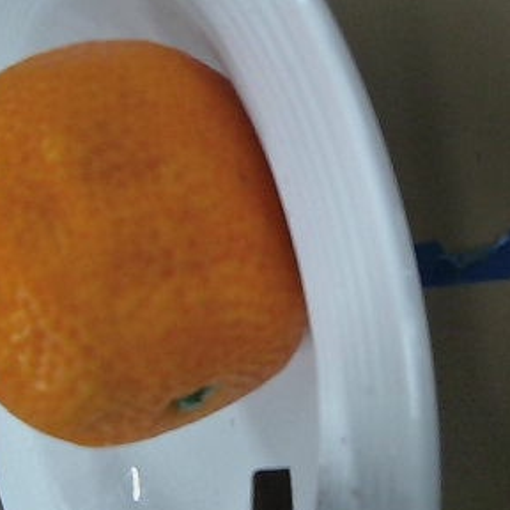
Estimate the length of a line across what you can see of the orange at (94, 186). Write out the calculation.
Actual size ≈ 7.1 cm
Edges: (55, 49), (164, 431)
Apparent size = √((164 - 55)² + (431 - 49)²) = 397 px
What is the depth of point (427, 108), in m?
0.17
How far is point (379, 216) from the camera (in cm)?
10.3
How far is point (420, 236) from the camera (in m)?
0.17
